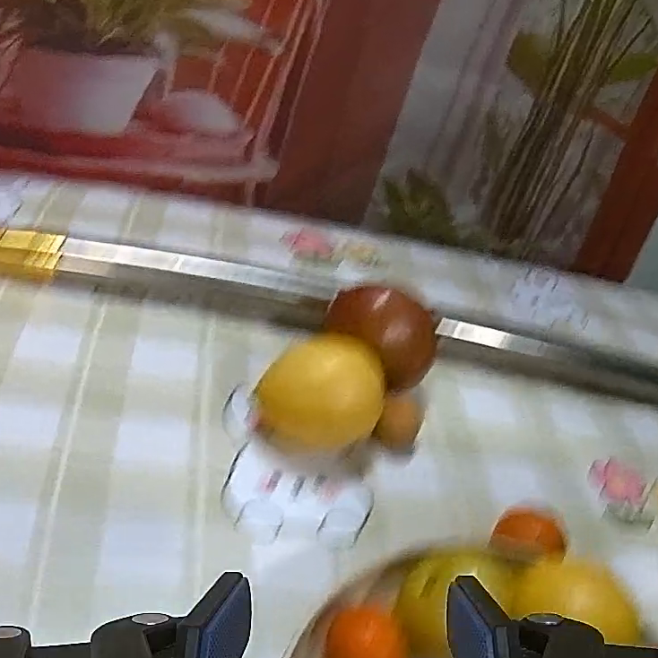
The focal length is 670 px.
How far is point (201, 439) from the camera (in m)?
0.307
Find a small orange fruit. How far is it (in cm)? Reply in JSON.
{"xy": [526, 534], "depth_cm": 28.8}
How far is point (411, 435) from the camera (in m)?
0.336
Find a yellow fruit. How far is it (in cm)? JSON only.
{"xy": [324, 393], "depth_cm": 29.8}
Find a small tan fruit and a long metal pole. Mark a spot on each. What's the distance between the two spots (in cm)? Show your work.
Small tan fruit: pixel (401, 419), depth ≈ 33.2 cm
Long metal pole: pixel (583, 355), depth ≈ 42.7 cm
Difference across the image ≈ 13.9 cm
Depth difference = 42.7 − 33.2 = 9.5 cm
Distance = √(difference across the image² + depth difference²) = √(13.9² + 9.5²) = 16.8 cm
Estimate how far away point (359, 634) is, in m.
0.213
